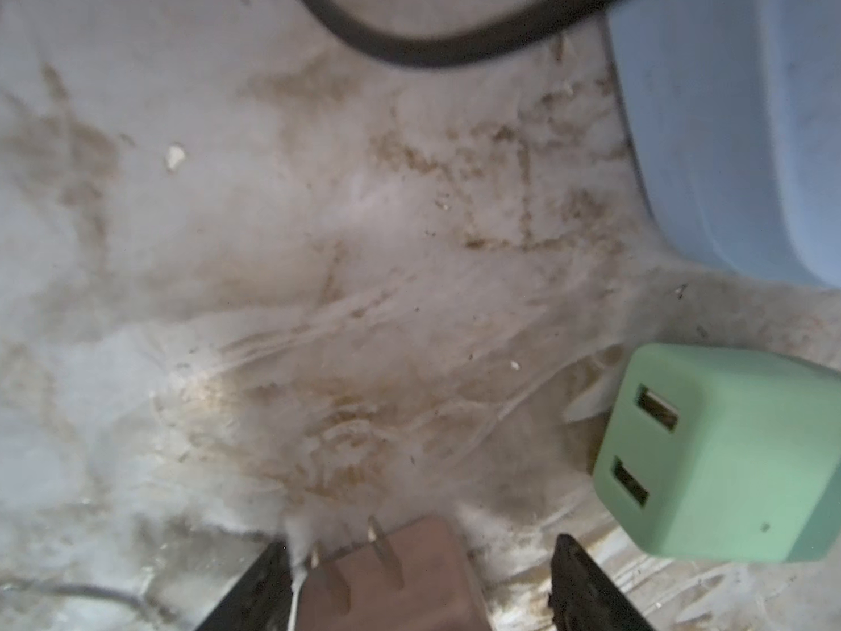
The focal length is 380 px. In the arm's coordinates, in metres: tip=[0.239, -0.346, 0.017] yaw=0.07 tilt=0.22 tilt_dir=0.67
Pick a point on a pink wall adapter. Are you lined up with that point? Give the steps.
Pink wall adapter: at (396, 596)
Where the gripper would land: (412, 544)
Gap right in the picture ≈ -0.007 m
Gap up in the picture ≈ 0.006 m, ignoring height (the point only appears below the landing spot because of the viewpoint)
Picture right, in the arm's axes = (cos(yaw), sin(yaw)) = (cos(0.07), sin(0.07)) = (0.998, 0.070)
Picture up, in the arm's axes = (-sin(yaw), cos(yaw)) = (-0.070, 0.998)
Move = gap right · picture right + gap up · picture up = -0.007 · (0.998, 0.070) + 0.006 · (-0.070, 0.998) = (-0.007, 0.005) m
Goal = tip + move = (0.239, -0.346) + (-0.007, 0.005) = (0.232, -0.341) m
Distance to move = √((-0.007)² + 0.005²) = 0.009 m
Lined up (within 0.02 m)? 0.009 < 0.02, so yes
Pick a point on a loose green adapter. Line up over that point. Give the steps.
Loose green adapter: at (733, 455)
Where the gripper would land: (412, 544)
Gap right in the picture ≈ 0.057 m
Gap up in the picture ≈ 0.037 m
Picture right, in the arm's axes = (cos(yaw), sin(yaw)) = (cos(0.07), sin(0.07)) = (0.998, 0.070)
Picture up, in the arm's axes = (-sin(yaw), cos(yaw)) = (-0.070, 0.998)
Move = gap right · picture right + gap up · picture up = 0.057 · (0.998, 0.070) + 0.037 · (-0.070, 0.998) = (0.054, 0.041) m
Goal = tip + move = (0.239, -0.346) + (0.054, 0.041) = (0.293, -0.305) m
Distance to move = √(0.054² + 0.041²) = 0.068 m
Lined up before the move (within 0.02 m)? 0.068 ≥ 0.02, so no
